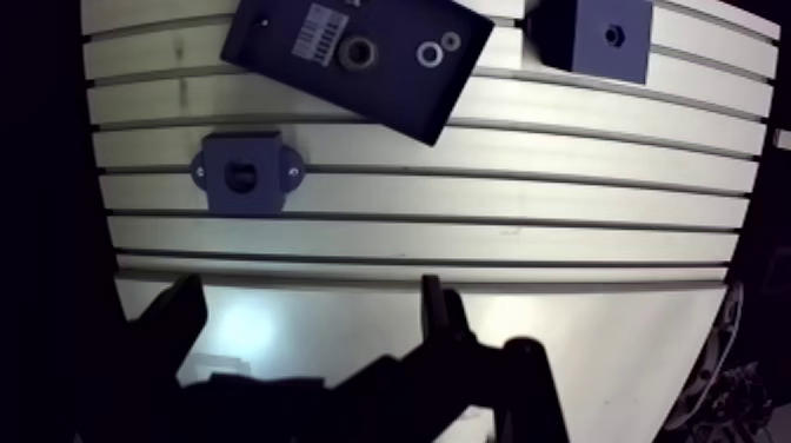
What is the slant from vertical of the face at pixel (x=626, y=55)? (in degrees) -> 89
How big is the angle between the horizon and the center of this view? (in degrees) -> 68
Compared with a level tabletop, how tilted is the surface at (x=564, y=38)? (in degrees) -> 82
